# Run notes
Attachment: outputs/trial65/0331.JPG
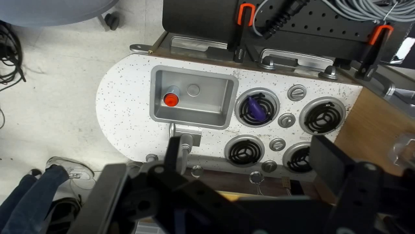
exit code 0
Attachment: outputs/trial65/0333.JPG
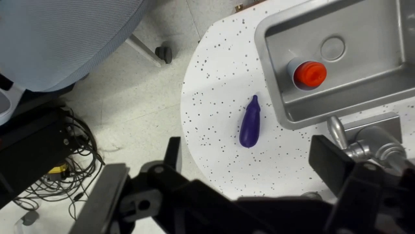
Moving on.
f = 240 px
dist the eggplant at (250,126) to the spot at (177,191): 29.1 cm
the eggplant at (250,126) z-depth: 37.8 cm
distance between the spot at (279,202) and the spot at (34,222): 165.7 cm
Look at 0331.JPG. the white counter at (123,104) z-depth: 73.3 cm
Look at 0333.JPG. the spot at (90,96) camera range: 100.6 cm
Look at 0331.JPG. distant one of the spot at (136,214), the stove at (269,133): the stove at (269,133)
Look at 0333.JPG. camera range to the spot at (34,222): 131.6 cm
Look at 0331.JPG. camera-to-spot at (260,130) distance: 77.2 cm
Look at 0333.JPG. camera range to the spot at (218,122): 42.0 cm
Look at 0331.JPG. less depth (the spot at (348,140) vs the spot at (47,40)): the spot at (348,140)
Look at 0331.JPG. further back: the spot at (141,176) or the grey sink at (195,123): the grey sink at (195,123)
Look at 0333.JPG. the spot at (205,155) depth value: 45.3 cm
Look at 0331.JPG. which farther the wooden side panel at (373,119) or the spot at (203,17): the wooden side panel at (373,119)
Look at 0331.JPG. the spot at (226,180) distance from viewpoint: 83.1 cm
